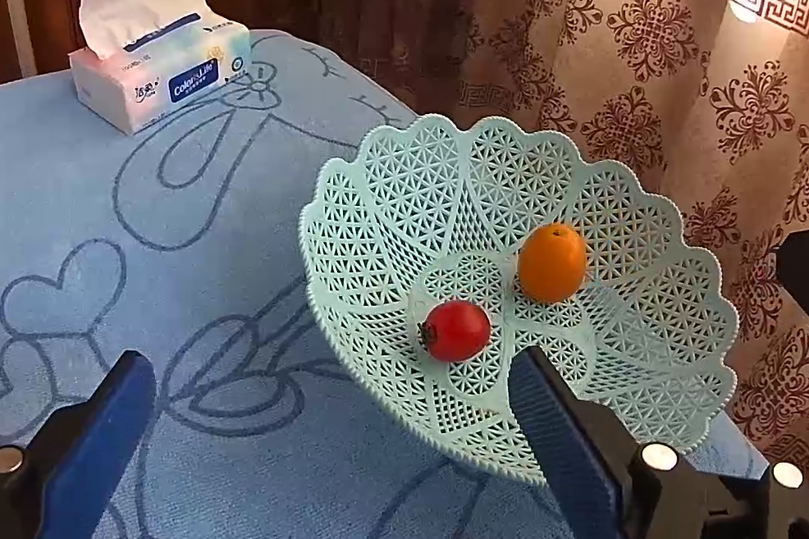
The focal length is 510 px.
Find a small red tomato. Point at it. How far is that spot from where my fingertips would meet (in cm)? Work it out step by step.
Where the fingertips would meet: at (330, 347), depth ≈ 13.1 cm
Small red tomato: at (454, 329), depth ≈ 20.9 cm
Forward = object depth - fingertip depth = 20.9 - 13.1 = 7.8 cm
Right of the fingertips ≈ 5.3 cm
Down from the fingertips ≈ 1.4 cm
Total distance = √(forward² + right² + down²) = √(7.8² + 5.3² + 1.4²) = 9.5 cm
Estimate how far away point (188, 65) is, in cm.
36.3
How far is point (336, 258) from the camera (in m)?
0.230
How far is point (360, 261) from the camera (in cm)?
24.5
